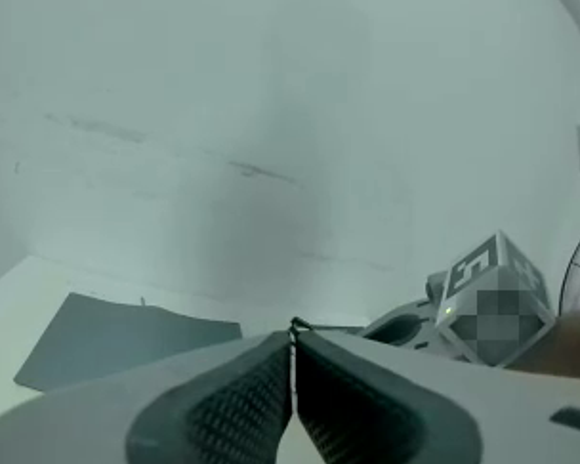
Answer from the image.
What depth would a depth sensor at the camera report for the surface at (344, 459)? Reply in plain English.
Around 82 mm.
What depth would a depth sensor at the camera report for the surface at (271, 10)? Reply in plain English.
Around 485 mm.
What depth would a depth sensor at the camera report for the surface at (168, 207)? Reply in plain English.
Around 542 mm.
